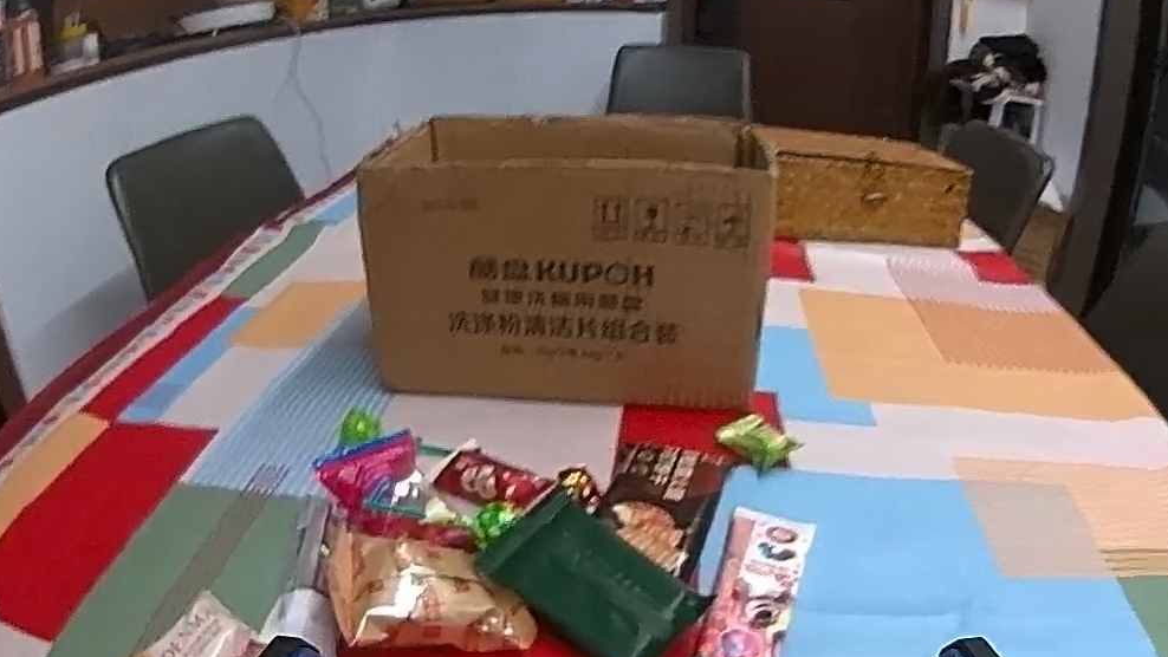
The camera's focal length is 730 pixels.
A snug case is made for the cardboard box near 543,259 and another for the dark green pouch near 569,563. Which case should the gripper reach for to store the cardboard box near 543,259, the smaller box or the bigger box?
The bigger box
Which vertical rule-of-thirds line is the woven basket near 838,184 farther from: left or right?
Left
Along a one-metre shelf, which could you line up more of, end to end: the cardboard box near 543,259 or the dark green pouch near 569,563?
The dark green pouch
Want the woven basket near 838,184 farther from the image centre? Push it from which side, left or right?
Left
